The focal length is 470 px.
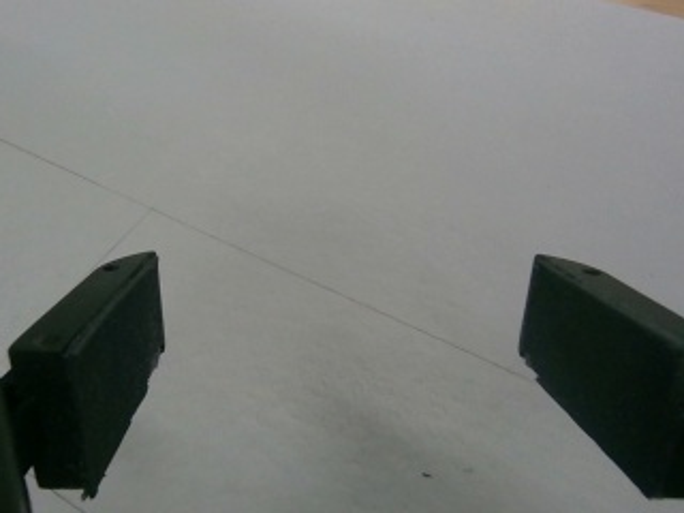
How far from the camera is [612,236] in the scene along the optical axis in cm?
20.3

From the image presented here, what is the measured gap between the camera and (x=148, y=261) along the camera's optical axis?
0.293 feet

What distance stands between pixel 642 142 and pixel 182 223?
0.230 m

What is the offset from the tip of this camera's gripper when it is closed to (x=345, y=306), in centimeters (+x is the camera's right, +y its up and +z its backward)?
(0.3, -1.1, -4.9)

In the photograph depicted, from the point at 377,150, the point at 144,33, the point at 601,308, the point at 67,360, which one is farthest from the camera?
the point at 144,33

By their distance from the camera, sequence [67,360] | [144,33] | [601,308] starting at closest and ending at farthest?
[67,360] → [601,308] → [144,33]

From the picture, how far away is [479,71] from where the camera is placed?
27.3 cm

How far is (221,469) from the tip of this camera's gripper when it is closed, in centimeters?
6.1

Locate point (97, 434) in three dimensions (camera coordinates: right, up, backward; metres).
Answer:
(-0.036, -0.027, -0.066)

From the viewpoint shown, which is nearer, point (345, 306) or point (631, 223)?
point (345, 306)

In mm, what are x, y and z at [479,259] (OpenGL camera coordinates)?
(52, -1, -184)

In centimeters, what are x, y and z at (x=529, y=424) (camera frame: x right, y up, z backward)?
(5.6, -5.0, -14.5)

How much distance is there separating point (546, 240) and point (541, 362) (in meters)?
0.113

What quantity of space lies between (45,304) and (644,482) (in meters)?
0.162

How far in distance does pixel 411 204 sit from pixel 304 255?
0.054 m

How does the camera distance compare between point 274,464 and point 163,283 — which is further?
point 163,283

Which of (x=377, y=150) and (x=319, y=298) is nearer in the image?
(x=319, y=298)

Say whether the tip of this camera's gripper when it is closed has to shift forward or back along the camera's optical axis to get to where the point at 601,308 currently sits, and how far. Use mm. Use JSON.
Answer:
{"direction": "back", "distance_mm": 33}

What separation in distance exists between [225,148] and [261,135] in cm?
1.9

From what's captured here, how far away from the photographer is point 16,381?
0.196ft

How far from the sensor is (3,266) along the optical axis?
15.2 cm

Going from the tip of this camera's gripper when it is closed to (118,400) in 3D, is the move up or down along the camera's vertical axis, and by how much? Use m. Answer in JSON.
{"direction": "down", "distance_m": 0.018}

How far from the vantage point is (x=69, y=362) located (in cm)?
5.9

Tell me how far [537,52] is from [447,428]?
25.2 cm

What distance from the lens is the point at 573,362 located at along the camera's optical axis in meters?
0.087

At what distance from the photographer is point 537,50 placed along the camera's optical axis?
0.298 m

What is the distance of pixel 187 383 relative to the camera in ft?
0.448
